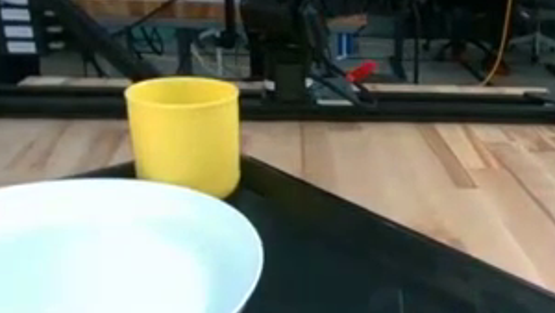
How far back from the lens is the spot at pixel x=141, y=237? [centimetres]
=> 46.9 cm
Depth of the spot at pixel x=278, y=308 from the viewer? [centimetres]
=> 38.7 cm
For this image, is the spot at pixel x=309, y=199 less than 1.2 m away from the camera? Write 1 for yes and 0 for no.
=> 1
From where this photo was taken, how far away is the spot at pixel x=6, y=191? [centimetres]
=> 49.7 cm
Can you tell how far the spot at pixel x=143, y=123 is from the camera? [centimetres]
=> 50.2 cm
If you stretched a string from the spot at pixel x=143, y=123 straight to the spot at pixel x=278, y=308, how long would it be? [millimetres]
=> 196 mm
